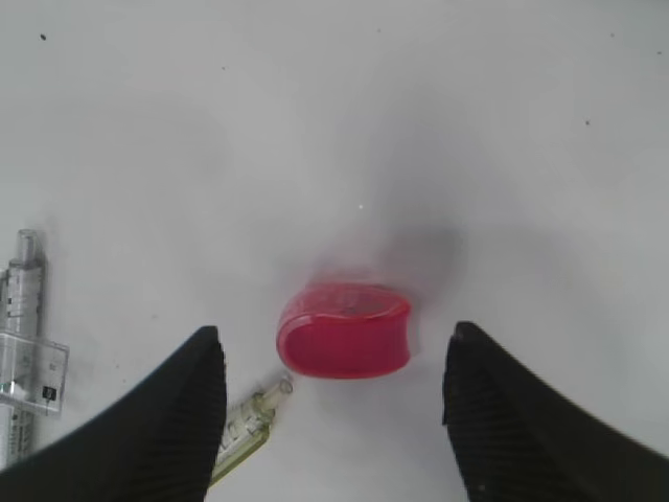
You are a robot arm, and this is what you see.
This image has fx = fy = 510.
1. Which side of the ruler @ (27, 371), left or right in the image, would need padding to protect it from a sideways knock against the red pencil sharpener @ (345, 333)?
right
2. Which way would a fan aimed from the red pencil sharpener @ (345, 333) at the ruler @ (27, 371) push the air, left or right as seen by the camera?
left
